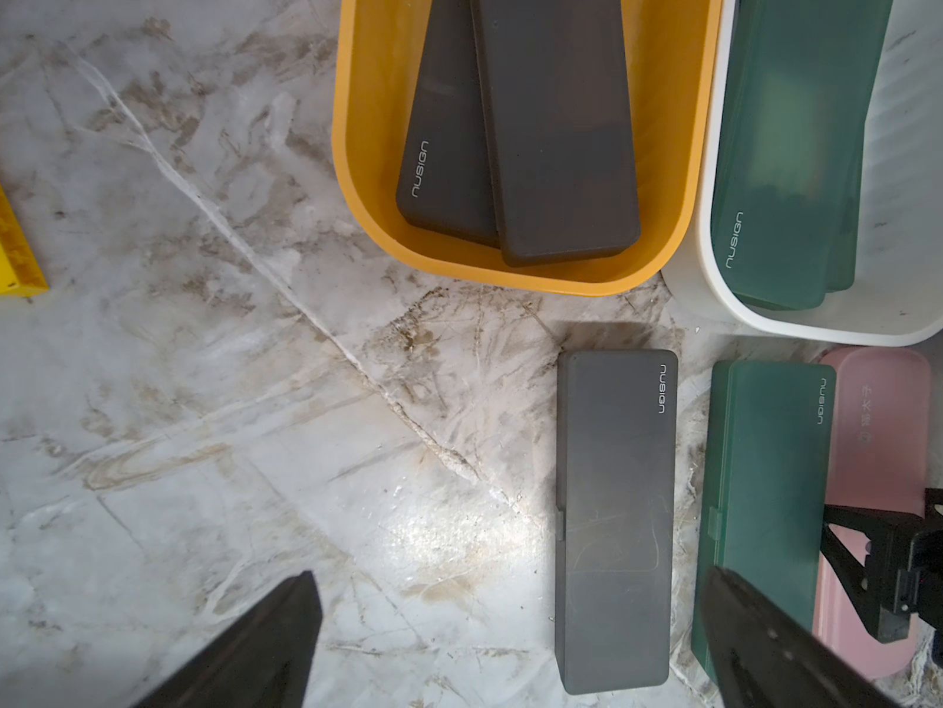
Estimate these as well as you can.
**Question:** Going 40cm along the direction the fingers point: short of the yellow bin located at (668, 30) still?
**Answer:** No

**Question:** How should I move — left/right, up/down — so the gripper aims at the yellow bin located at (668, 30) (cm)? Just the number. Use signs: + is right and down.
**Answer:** 8.4, -14.3

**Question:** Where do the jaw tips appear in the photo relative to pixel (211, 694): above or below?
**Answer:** Above

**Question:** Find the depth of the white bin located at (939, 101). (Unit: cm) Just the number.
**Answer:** 22.5

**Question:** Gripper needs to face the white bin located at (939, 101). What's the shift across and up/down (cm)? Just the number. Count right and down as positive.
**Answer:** 24.3, -11.3

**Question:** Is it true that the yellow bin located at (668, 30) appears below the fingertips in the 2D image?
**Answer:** No

